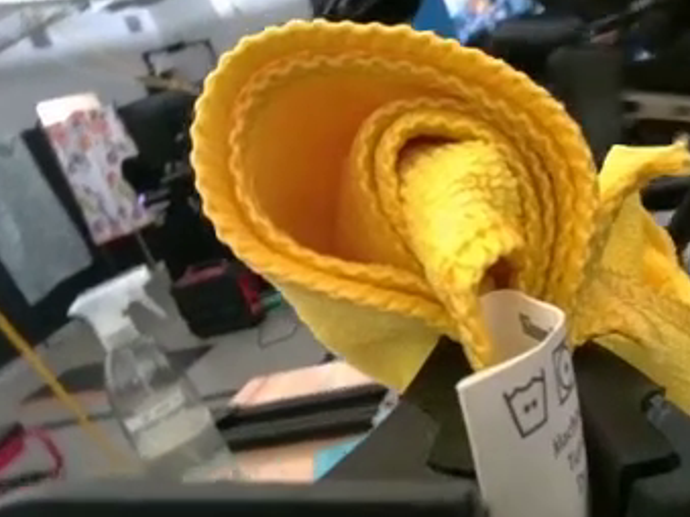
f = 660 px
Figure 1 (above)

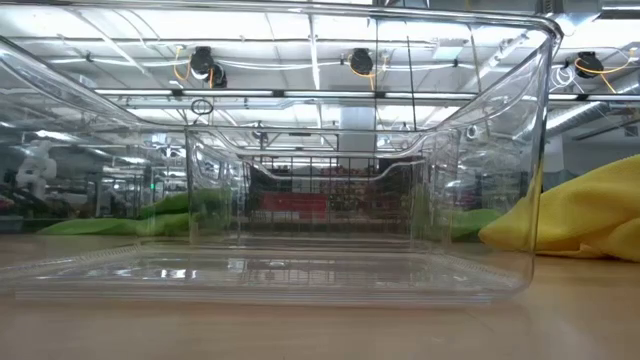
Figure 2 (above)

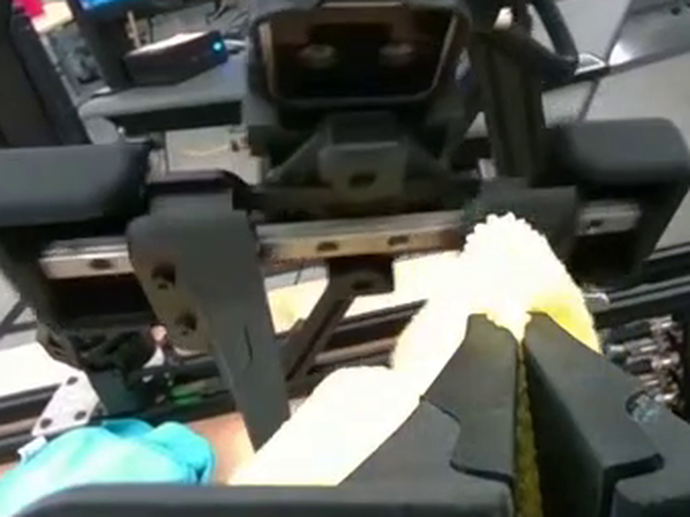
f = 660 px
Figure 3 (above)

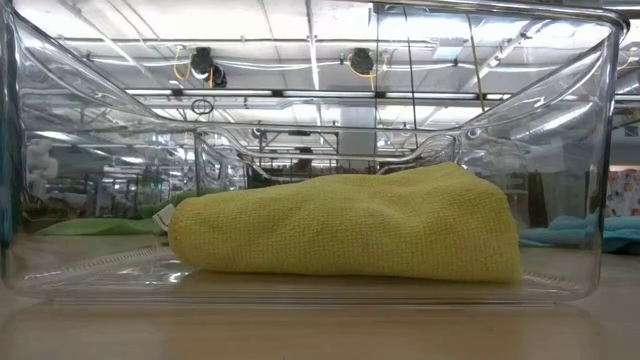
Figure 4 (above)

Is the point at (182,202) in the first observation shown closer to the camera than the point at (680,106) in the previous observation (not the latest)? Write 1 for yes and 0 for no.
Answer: 0
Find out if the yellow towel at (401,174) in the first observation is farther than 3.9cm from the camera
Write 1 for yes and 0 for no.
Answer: 1
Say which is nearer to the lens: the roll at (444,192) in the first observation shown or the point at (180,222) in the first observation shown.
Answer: the roll at (444,192) in the first observation shown
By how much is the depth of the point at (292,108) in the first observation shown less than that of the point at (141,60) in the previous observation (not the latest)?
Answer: 94cm
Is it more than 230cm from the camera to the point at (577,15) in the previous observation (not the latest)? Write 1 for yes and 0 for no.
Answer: 0
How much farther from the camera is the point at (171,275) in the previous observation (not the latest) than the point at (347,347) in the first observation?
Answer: 8cm
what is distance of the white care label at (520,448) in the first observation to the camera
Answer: approx. 7cm
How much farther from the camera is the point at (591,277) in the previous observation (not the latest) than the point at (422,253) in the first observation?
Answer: 12cm
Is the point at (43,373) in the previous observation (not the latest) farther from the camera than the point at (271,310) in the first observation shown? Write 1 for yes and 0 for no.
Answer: 0
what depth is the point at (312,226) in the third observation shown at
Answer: approx. 19cm
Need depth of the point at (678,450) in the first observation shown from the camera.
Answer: approx. 6cm
